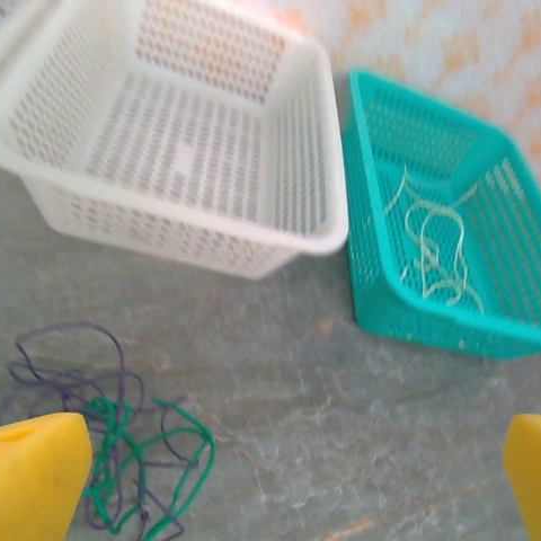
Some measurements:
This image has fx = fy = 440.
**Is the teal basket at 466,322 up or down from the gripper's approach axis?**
You'd move down.

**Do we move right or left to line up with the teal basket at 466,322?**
Right, that's it.

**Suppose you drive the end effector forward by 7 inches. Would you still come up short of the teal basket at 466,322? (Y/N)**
Y

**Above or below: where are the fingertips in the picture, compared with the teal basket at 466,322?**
The fingertips appear below the teal basket at 466,322 in the picture.

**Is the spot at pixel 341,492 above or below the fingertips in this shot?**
In the shot, the spot at pixel 341,492 is below the fingertips.

